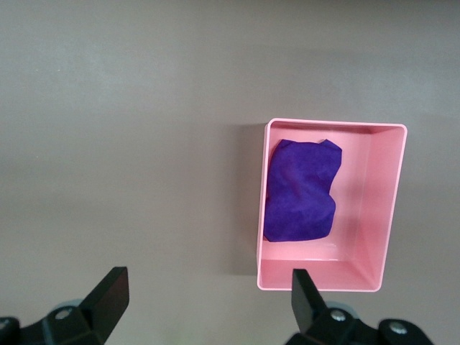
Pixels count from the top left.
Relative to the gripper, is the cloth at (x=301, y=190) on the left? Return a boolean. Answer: False
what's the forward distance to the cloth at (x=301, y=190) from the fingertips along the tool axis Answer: Around 15.8 inches
